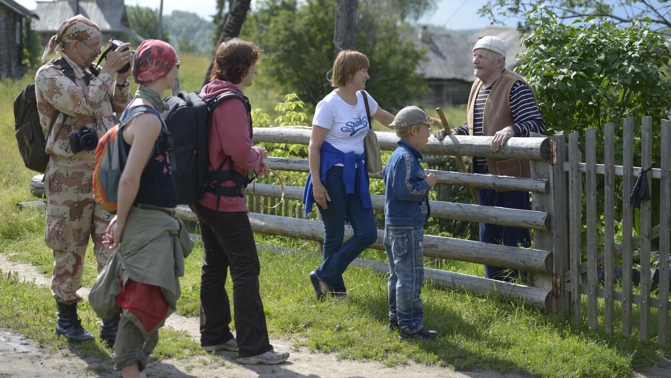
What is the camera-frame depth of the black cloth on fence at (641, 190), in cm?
448.8
